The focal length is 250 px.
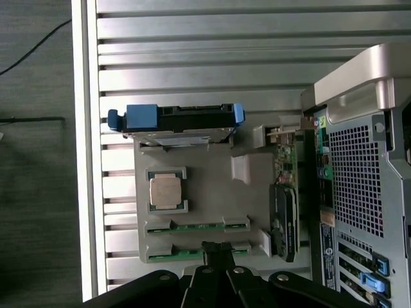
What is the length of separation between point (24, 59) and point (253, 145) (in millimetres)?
1376

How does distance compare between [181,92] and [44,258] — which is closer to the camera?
[181,92]

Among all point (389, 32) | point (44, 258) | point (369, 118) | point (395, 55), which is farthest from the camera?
point (44, 258)

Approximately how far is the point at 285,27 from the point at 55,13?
4.352 ft

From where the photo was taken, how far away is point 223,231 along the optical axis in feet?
1.207

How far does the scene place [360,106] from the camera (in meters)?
0.265

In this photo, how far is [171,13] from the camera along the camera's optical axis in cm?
38.5

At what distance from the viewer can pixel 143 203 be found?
368 millimetres

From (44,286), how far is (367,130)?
146.3 cm

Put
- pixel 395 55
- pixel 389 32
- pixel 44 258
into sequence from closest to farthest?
pixel 395 55
pixel 389 32
pixel 44 258

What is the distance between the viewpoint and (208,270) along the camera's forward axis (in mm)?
107

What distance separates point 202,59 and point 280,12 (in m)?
0.142

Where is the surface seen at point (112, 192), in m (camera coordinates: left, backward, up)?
(0.138, -0.374, -0.052)

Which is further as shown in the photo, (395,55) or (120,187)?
(120,187)

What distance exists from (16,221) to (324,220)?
4.540ft

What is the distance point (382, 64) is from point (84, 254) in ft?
1.411

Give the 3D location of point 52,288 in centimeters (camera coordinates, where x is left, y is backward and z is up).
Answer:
(72.3, -118.5, -62.4)

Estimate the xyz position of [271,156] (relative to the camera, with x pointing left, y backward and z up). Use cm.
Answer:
(-6.2, -23.6, 0.1)

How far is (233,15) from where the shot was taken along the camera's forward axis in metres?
0.387

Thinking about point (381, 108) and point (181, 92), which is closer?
point (381, 108)

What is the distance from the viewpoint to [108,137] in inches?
14.81

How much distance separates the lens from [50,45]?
124.0 cm

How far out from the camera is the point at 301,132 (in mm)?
381
